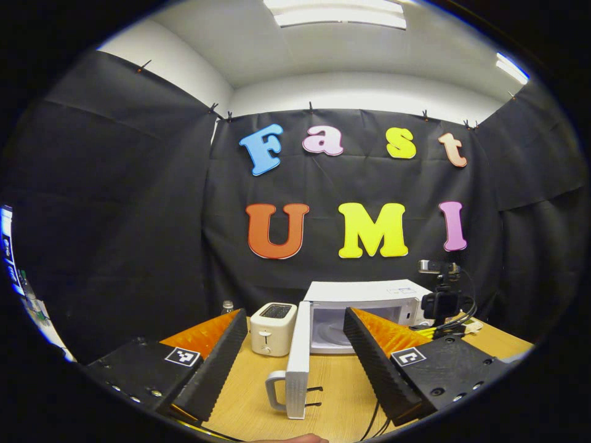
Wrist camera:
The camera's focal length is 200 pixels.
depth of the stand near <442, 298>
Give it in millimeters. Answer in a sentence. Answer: Along the camera's viewing axis, the stand near <442, 298> is 225 mm out.
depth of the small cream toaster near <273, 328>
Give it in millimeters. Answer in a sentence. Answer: Along the camera's viewing axis, the small cream toaster near <273, 328> is 472 mm out.
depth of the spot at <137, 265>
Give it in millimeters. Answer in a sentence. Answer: Along the camera's viewing axis, the spot at <137, 265> is 613 mm out.
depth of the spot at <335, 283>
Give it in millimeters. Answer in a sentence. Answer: Along the camera's viewing axis, the spot at <335, 283> is 738 mm out.
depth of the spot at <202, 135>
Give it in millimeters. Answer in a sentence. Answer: Along the camera's viewing axis, the spot at <202, 135> is 991 mm out.
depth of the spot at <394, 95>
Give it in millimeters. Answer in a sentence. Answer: Along the camera's viewing axis, the spot at <394, 95> is 1477 mm out.
